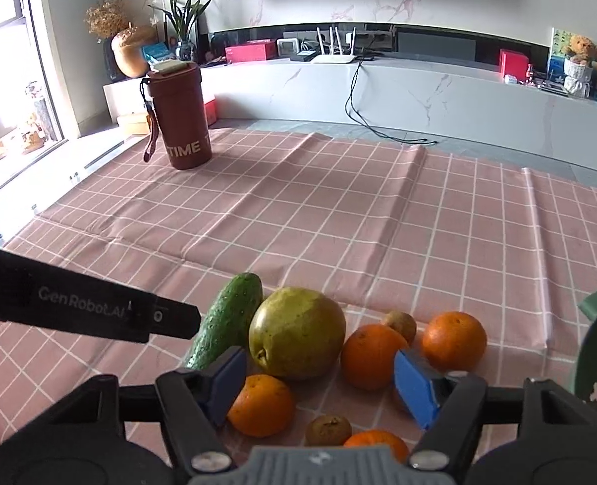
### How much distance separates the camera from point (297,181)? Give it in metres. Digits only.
0.49

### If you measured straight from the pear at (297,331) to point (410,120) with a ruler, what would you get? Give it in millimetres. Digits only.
1605

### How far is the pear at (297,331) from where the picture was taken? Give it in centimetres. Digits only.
22

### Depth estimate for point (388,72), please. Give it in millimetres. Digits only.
1517

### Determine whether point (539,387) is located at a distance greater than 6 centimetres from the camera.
yep

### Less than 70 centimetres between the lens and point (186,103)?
yep

